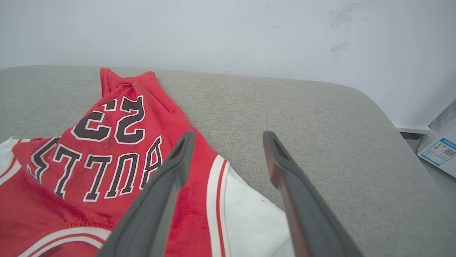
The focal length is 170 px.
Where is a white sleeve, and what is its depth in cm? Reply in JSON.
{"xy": [255, 220], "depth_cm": 17.3}
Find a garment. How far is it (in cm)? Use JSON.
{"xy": [75, 175], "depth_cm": 19.0}
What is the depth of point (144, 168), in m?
0.221
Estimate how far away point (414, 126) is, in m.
0.683
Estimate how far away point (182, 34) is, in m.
0.558
